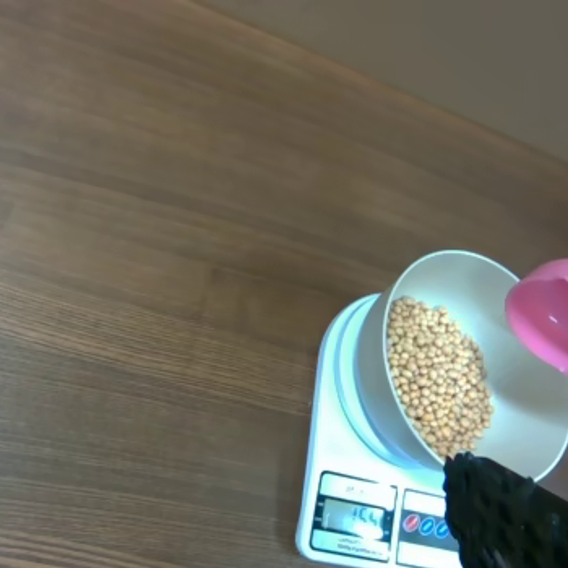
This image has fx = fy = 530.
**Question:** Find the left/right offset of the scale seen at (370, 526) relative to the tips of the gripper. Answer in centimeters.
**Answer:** 11.5 cm to the right

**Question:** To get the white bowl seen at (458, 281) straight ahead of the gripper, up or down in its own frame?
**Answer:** Down

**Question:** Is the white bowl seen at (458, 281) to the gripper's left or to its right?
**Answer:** Right

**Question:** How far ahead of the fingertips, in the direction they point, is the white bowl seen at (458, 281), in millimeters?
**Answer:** 308 mm

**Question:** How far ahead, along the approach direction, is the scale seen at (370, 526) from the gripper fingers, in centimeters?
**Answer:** 20.1 cm

